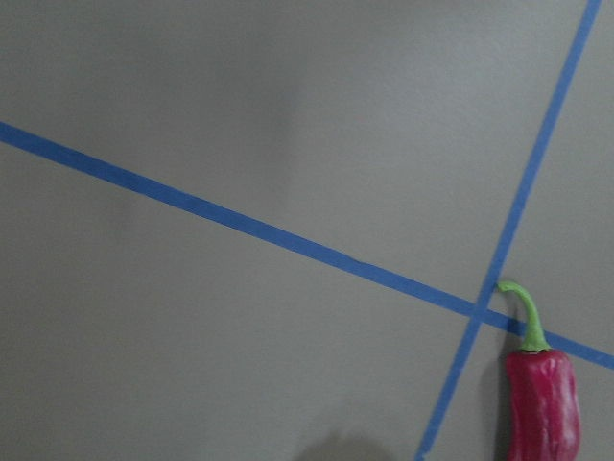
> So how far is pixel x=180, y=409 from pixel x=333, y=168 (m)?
My estimate is 0.175m.
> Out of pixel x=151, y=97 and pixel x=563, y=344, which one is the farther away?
Pixel x=563, y=344 is more distant.
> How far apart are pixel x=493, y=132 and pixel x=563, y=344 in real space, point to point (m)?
About 0.162m, straight-line.
